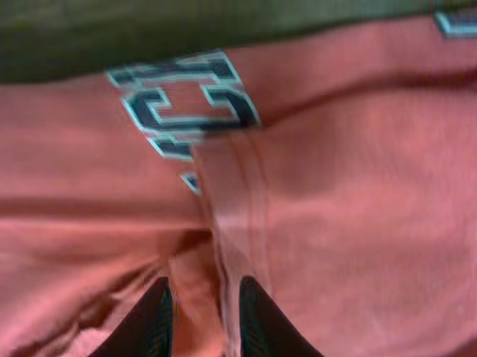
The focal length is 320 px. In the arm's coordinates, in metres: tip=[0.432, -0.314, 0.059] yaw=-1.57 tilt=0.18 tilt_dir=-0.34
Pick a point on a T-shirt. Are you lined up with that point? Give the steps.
T-shirt: pixel (303, 163)
Going straight down, the gripper lands at: (200, 227)
Gap right in the picture ~ 0.039 m
Gap up in the picture ~ 0.031 m
Picture right, in the arm's axes = (cos(yaw), sin(yaw)) = (cos(-1.57), sin(-1.57)) = (0.001, -1.000)
Picture up, in the arm's axes = (-sin(yaw), cos(yaw)) = (1.000, 0.001)
Move = gap right * picture right + gap up * picture up = 0.039 * (0.001, -1.000) + 0.031 * (1.000, 0.001) = (0.031, -0.039) m
New position = tip + move = (0.432, -0.314) + (0.031, -0.039) = (0.463, -0.353) m
Length of the move = sqrt(0.031**2 + (-0.039)**2) = 0.050 m
Lined up (within 0.02 m)? 0.050 >= 0.02, so no
